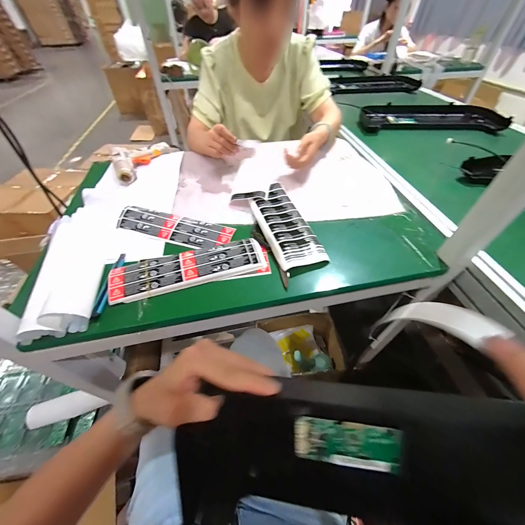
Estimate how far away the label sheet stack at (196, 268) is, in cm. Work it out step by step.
Endpoints: (107, 290), (265, 251)
Real size ~ 29.6 cm
Apparent size = sqrt((265 - 107)**2 + (290 - 251)**2) = 163 px
Focal length ~ 230 px
Depth = focal length * real size / apparent size = 230 * 29.6 / 163 = 41.8 cm
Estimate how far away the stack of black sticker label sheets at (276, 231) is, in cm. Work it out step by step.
Endpoints: (232, 197), (329, 261)
Real size ~ 24.4 cm
Apparent size = sqrt((329 - 232)**2 + (261 - 197)**2) = 116 px
Depth = focal length * real size / apparent size = 230 * 24.4 / 116 = 48.4 cm
